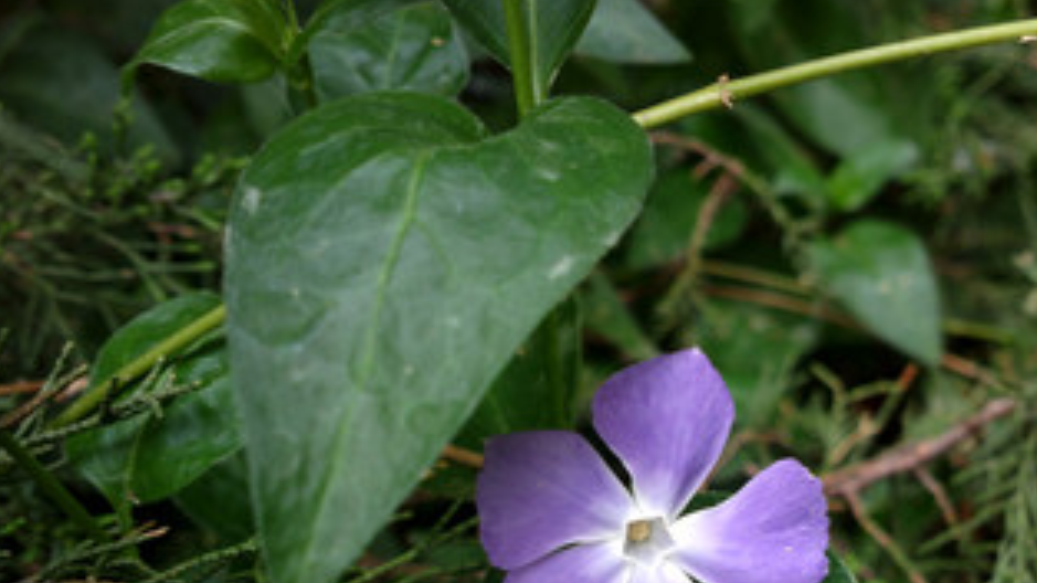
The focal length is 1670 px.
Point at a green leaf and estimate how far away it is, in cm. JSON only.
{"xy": [399, 293], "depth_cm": 16.9}
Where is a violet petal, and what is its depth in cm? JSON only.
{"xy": [664, 425], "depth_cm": 20.8}
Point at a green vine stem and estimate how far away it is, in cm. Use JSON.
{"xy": [939, 44], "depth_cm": 20.4}
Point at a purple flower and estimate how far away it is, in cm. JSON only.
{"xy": [644, 544], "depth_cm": 21.7}
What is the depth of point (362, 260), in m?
0.172
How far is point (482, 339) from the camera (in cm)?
16.7
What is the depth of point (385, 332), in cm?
16.7
